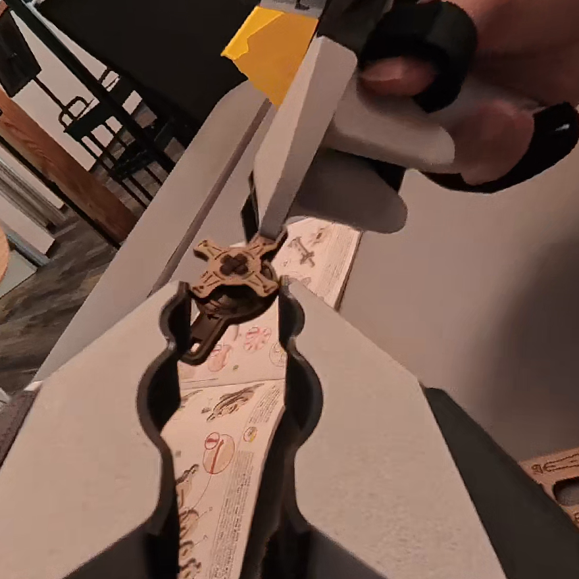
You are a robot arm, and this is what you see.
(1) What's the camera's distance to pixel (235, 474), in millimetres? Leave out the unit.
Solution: 257
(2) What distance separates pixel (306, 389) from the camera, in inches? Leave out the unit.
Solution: 3.9
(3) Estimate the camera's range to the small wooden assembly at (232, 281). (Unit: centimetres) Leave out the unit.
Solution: 14.2
